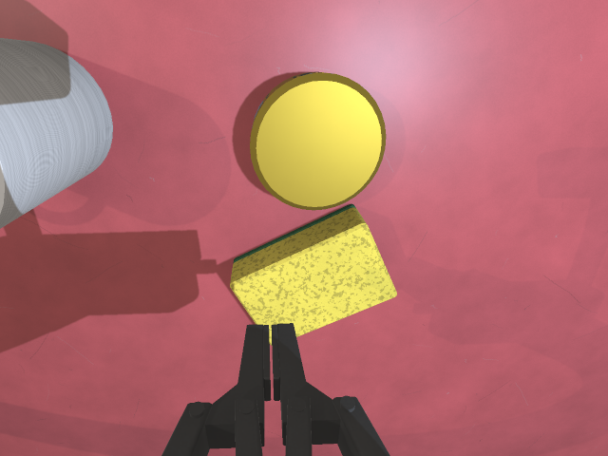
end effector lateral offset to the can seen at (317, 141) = right: 3 cm
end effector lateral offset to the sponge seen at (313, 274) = right: 3 cm
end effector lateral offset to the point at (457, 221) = right: 15 cm
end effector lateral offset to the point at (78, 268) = left: 16 cm
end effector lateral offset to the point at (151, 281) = left: 10 cm
